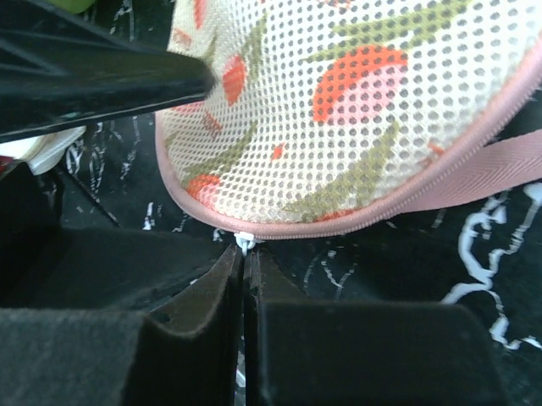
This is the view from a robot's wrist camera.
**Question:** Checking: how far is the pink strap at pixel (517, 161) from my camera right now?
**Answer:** 5.4 inches or so.

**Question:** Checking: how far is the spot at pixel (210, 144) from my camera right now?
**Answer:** 5.7 inches or so.

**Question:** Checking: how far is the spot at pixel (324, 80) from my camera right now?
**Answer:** 4.5 inches or so.

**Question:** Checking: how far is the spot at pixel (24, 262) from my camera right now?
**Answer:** 5.7 inches or so.

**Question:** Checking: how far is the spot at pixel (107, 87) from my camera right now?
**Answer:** 3.5 inches or so.

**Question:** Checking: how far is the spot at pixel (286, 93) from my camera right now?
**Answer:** 4.9 inches or so.

